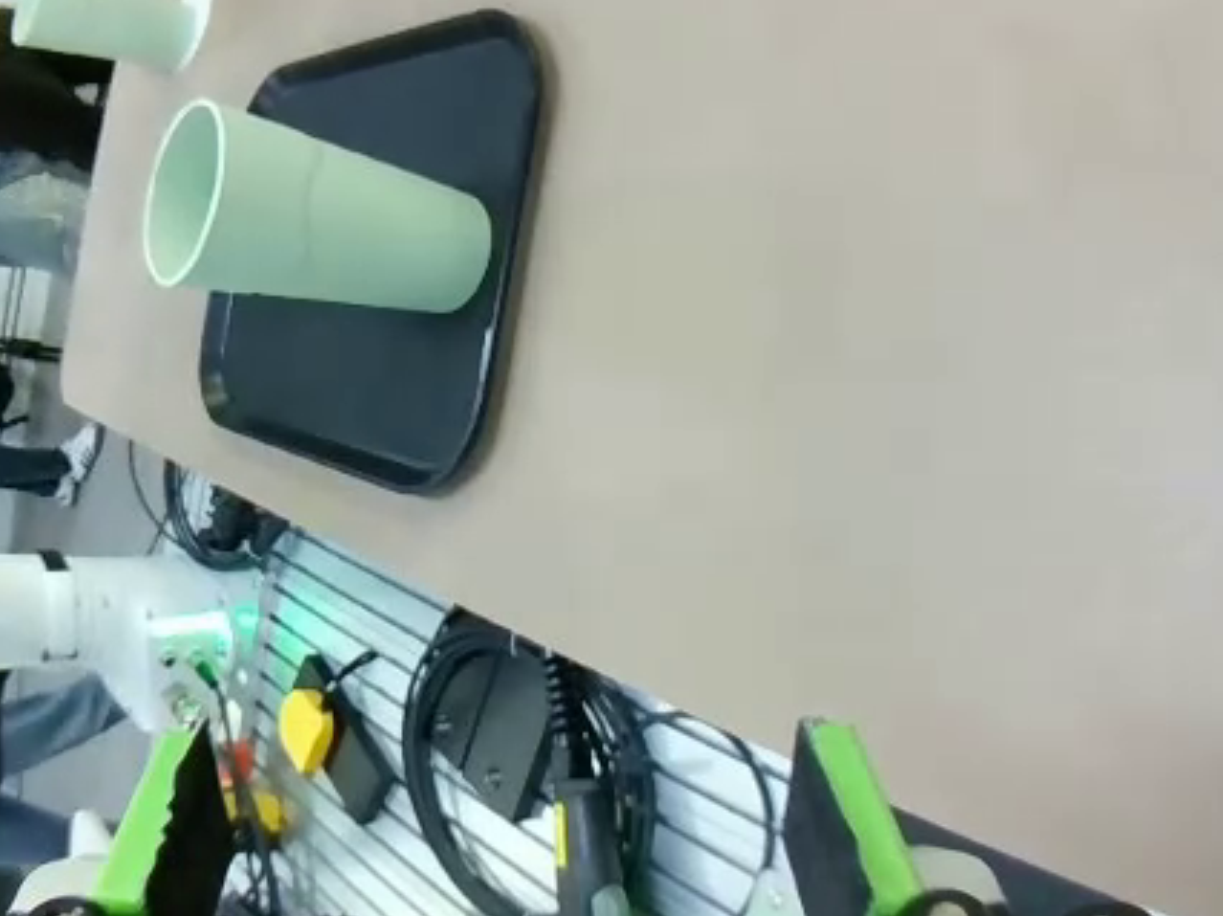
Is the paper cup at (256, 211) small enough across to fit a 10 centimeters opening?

yep

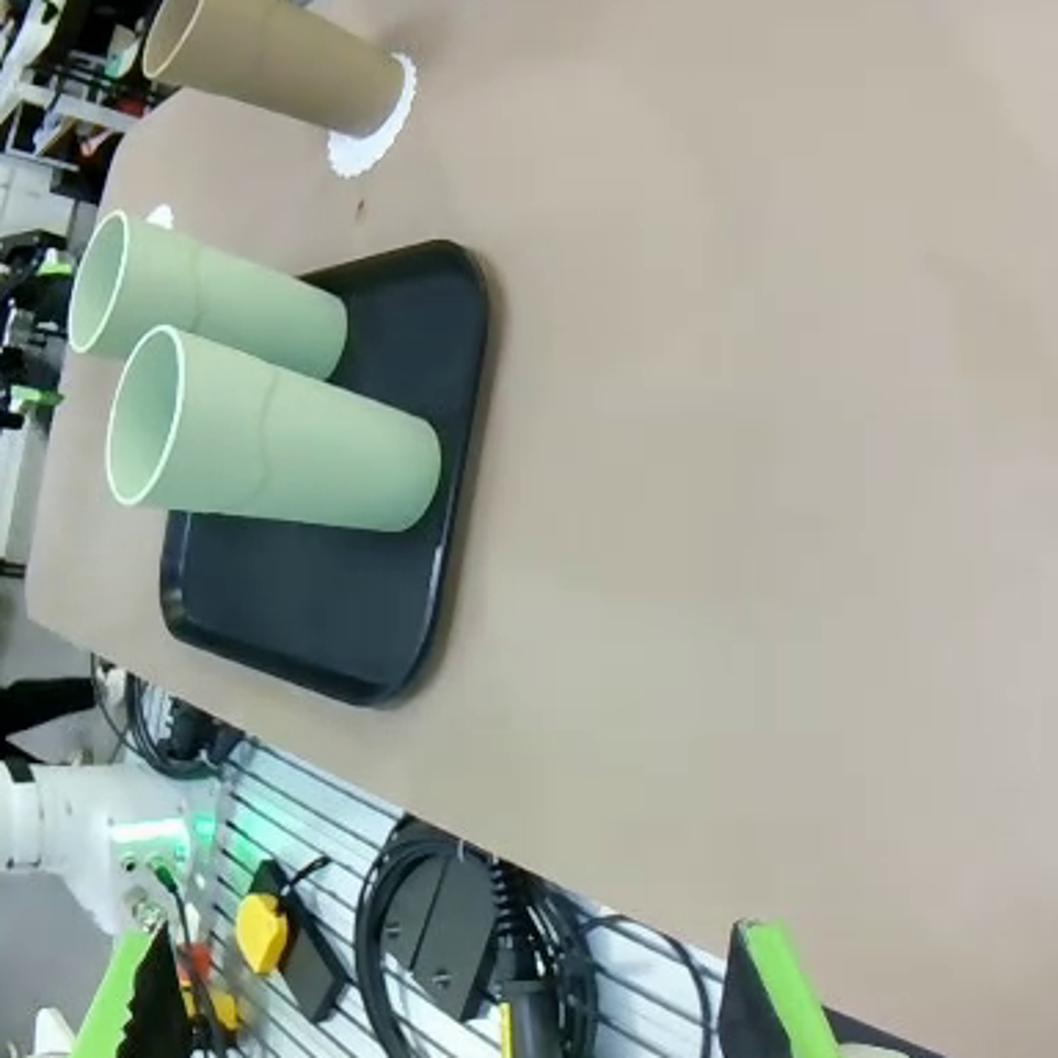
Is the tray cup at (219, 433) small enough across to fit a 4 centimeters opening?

nope

